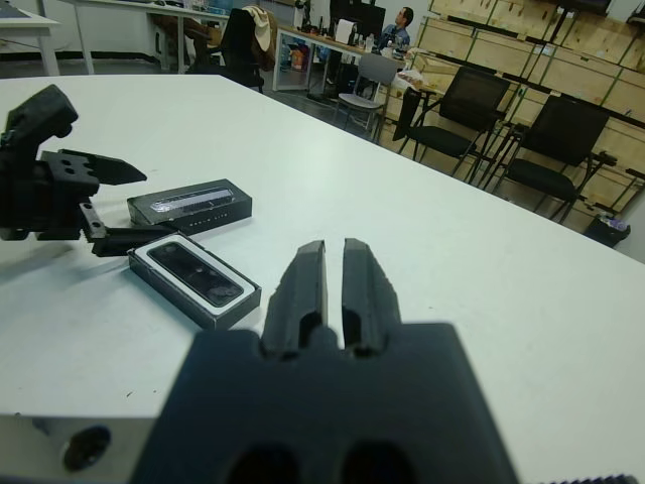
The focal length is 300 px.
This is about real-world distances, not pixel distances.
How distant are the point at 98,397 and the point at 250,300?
0.360ft

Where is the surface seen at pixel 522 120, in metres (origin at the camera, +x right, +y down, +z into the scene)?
(1.499, -1.092, 2.351)

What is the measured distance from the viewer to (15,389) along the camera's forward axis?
167 mm

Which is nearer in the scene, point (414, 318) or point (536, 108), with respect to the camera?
point (414, 318)

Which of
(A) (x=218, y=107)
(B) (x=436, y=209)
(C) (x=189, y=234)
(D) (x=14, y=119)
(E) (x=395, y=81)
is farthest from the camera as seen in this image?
(E) (x=395, y=81)

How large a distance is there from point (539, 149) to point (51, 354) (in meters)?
2.748

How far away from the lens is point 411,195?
51.7cm

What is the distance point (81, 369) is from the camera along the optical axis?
0.186 meters

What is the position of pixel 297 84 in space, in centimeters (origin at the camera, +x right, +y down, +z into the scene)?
(-46.2, -229.7, 393.6)

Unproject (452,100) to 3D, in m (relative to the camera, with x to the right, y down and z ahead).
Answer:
(0.987, -1.312, 2.475)

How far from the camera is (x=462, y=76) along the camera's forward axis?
2413 mm

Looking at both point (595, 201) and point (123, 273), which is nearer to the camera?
point (123, 273)

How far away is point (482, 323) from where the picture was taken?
0.303 m

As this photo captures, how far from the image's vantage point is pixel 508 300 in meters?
0.342

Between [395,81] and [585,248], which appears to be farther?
[395,81]

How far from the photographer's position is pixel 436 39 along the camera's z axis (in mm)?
2658

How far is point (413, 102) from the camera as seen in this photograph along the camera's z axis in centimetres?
228.6

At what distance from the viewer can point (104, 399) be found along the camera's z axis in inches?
6.93

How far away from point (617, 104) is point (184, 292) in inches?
113.60

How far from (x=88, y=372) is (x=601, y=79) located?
9.781ft

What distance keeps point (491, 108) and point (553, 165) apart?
64.4 cm

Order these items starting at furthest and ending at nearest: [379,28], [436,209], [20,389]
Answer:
[379,28] > [436,209] > [20,389]

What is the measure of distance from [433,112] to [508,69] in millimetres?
621
